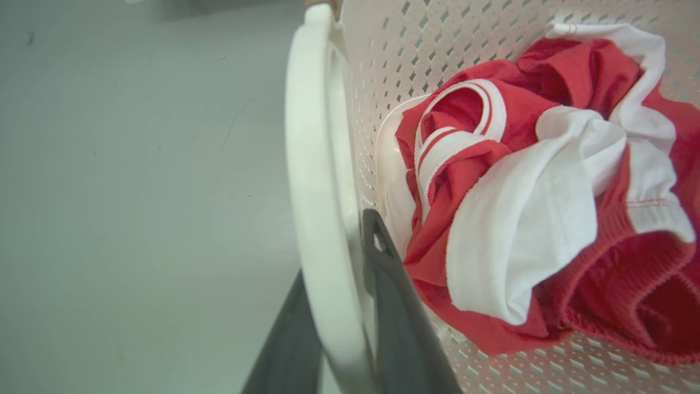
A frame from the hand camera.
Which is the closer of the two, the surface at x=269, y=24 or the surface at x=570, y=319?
The surface at x=570, y=319.

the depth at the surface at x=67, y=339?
21.6 cm.

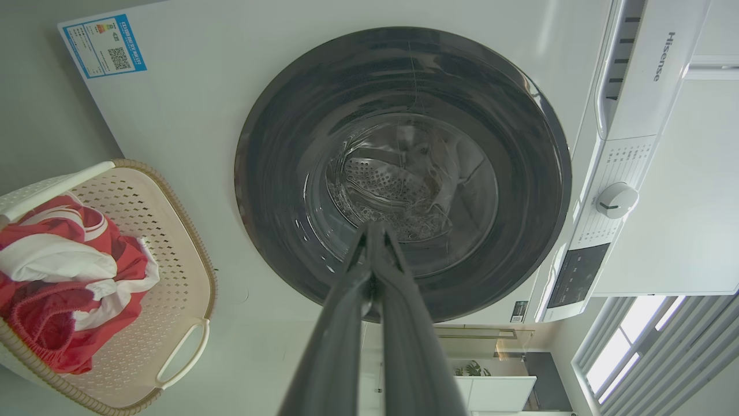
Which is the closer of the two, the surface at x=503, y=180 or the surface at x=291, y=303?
The surface at x=503, y=180.

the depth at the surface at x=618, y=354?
220.8 cm.

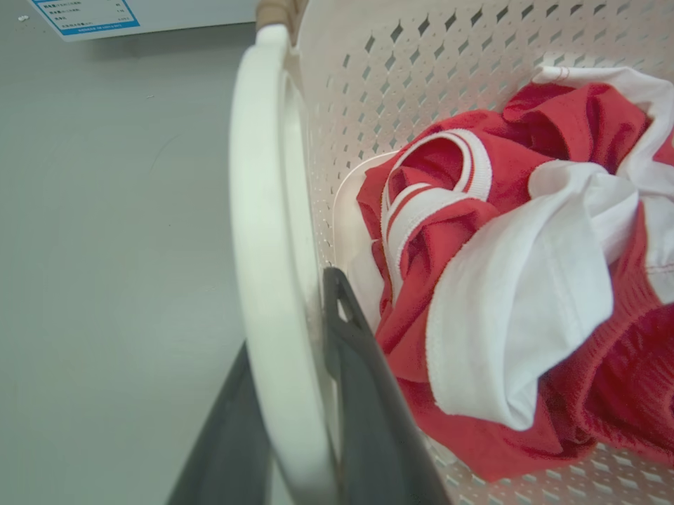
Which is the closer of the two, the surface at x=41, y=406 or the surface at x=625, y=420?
The surface at x=625, y=420.

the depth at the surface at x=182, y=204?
22.7 cm.

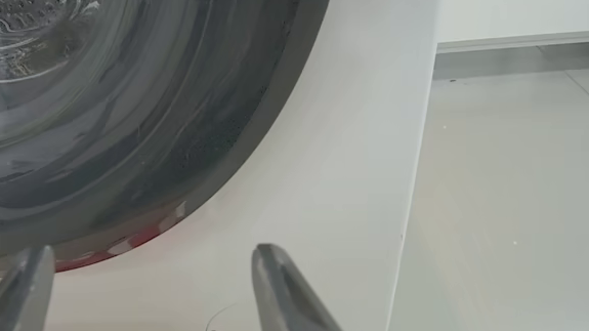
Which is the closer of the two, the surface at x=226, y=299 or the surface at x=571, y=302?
The surface at x=226, y=299.

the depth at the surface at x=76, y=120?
32.4 cm.

